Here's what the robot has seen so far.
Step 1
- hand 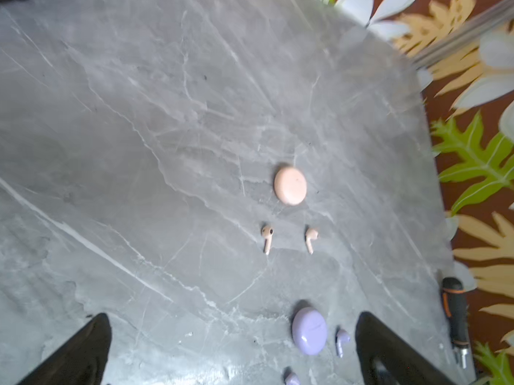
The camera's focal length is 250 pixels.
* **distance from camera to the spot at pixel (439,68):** 72.6 cm.
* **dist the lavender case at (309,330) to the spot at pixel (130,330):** 20.2 cm.
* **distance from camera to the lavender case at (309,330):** 30.7 cm.
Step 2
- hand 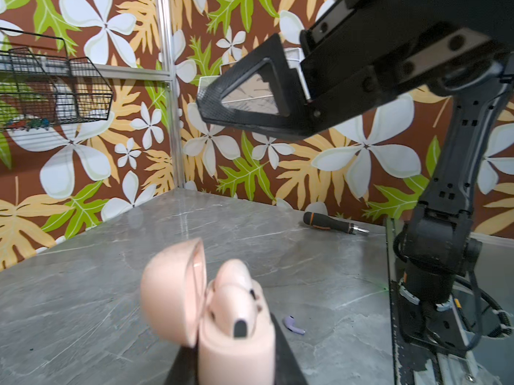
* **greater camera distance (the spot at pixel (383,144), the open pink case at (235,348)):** The spot at pixel (383,144).
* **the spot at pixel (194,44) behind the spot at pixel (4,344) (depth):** 47.2 cm.
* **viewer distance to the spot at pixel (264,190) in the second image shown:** 85.9 cm.
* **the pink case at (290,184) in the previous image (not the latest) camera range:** 34.0 cm.
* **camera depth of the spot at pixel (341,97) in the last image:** 15.2 cm.
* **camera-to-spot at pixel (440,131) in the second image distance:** 61.6 cm.
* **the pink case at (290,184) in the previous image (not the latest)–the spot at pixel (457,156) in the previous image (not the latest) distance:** 56.5 cm.
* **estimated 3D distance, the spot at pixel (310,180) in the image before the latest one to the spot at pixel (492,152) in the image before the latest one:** 51.0 cm.
